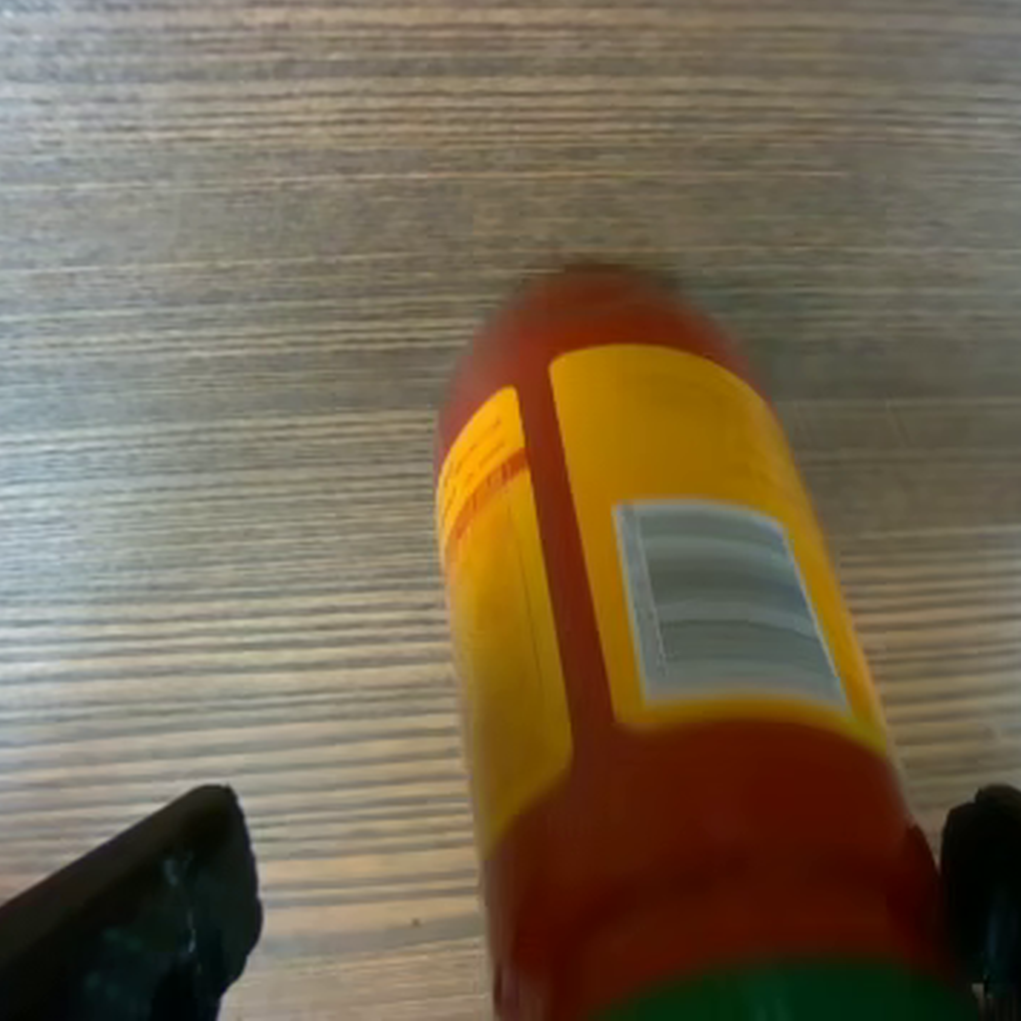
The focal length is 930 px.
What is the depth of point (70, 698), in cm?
22.7
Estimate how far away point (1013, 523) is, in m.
0.23
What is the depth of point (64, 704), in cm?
22.8
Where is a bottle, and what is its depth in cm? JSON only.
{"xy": [709, 873], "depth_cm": 7.4}
